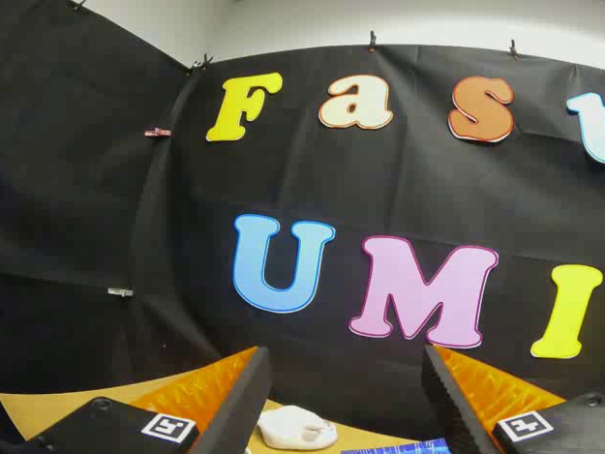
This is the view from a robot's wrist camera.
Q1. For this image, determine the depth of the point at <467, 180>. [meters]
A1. About 0.753 m

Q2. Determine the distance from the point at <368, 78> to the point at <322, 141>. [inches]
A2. About 11.9 in

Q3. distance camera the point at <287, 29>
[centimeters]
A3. About 139.1 cm

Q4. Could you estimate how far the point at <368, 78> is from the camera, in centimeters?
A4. About 93.3 cm

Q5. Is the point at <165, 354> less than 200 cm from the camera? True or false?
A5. True

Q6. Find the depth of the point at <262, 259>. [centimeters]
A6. About 95.3 cm

